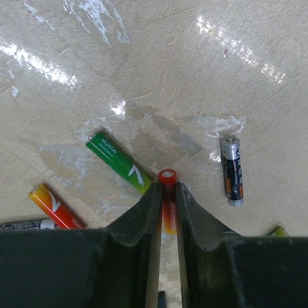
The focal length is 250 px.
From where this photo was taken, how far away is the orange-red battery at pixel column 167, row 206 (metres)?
0.148
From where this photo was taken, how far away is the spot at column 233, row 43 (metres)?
0.117
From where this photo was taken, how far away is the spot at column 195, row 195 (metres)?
0.157
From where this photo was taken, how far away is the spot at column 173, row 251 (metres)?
0.180
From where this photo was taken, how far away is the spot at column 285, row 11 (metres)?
0.110
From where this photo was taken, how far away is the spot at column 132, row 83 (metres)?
0.127
